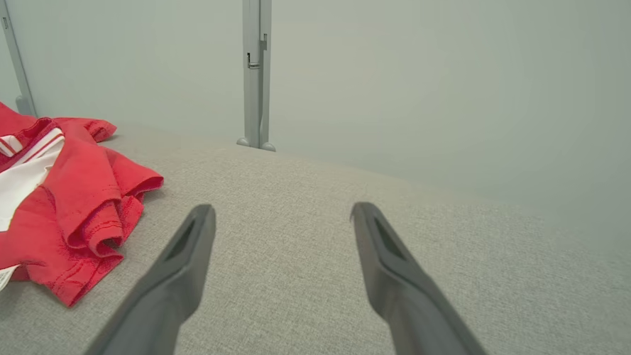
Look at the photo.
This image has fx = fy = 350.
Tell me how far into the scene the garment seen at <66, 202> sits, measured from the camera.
26.8 centimetres
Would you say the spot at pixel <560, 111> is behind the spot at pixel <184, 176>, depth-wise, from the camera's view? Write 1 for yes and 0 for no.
1
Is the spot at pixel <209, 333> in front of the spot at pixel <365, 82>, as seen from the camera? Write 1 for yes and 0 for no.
1
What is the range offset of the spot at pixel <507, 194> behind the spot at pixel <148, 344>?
64.3 centimetres
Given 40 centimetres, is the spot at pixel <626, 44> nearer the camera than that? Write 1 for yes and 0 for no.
0
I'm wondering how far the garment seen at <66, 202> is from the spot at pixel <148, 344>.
27.1 centimetres
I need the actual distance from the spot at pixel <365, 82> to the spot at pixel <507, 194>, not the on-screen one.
34.3 centimetres
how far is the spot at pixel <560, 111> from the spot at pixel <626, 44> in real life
12.3 centimetres
